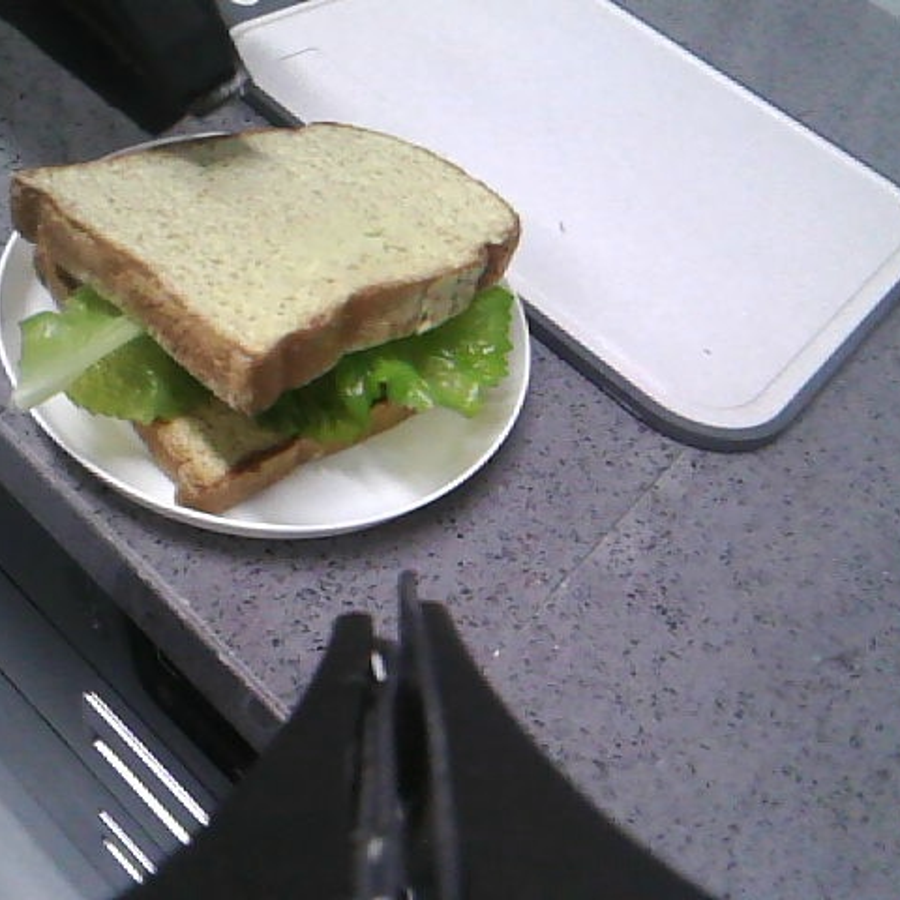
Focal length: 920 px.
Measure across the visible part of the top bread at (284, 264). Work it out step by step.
Actual size ≈ 13.7 cm
Edges: (107, 297), (519, 221)
Apparent size = √((519 − 107)² + (297 − 221)²) = 419 px
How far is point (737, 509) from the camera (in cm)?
33.8
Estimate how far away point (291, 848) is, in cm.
6.7
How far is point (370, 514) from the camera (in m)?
0.296
